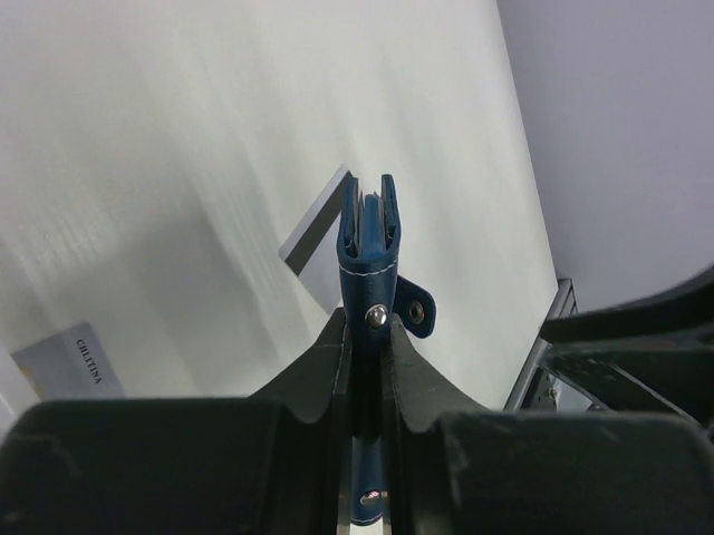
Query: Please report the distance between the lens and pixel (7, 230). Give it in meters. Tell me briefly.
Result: Seen from the camera, pixel (7, 230) lies at a depth of 0.144 m.
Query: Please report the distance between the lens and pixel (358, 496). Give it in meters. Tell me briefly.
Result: Seen from the camera, pixel (358, 496) lies at a depth of 0.141 m.
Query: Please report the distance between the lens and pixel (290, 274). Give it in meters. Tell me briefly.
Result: Seen from the camera, pixel (290, 274) lies at a depth of 0.241 m.
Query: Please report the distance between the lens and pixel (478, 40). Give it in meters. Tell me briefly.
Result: Seen from the camera, pixel (478, 40) lies at a depth of 0.481 m.
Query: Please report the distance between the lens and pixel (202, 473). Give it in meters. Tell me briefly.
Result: Seen from the camera, pixel (202, 473) lies at a depth of 0.031 m.
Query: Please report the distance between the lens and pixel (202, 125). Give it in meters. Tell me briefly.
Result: Seen from the camera, pixel (202, 125) lies at a depth of 0.204 m.
